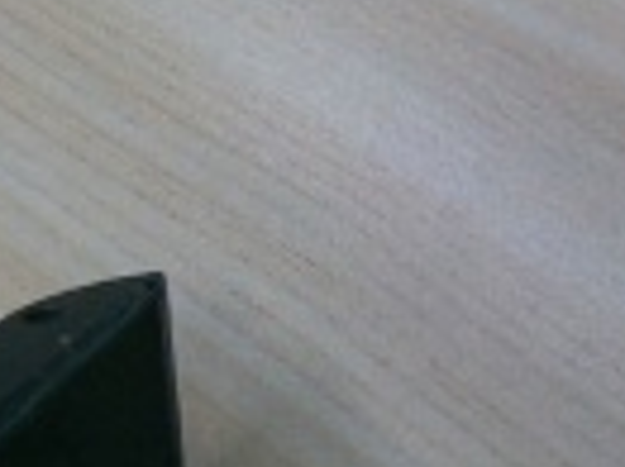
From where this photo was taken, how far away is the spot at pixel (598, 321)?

From the viewpoint of this photo, the spot at pixel (598, 321) is 4.0in away.

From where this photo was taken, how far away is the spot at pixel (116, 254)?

From the viewpoint of this photo, the spot at pixel (116, 254) is 4.6in away.

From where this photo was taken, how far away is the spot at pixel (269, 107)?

From the viewpoint of this photo, the spot at pixel (269, 107) is 4.8in away.

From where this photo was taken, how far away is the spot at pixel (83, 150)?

From the viewpoint of this photo, the spot at pixel (83, 150) is 4.9in away.

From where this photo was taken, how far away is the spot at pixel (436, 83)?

From the viewpoint of this photo, the spot at pixel (436, 83) is 4.7in away.

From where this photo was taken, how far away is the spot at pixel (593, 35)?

From the viewpoint of this photo, the spot at pixel (593, 35) is 4.7in away.

